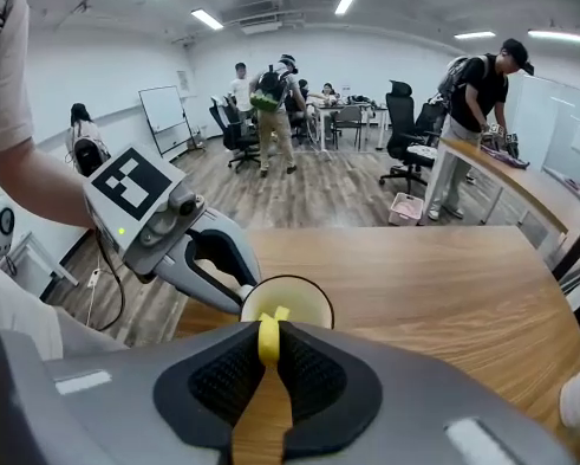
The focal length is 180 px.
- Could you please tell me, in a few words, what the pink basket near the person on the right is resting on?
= On the wooden floor.
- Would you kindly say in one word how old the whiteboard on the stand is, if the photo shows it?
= Unknown
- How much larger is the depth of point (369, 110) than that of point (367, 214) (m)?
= 0.99
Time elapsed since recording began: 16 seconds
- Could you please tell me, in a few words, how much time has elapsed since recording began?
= 16 seconds
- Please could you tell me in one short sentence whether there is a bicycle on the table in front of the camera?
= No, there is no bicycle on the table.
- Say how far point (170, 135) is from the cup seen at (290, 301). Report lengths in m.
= 4.77
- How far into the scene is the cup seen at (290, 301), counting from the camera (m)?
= 0.16
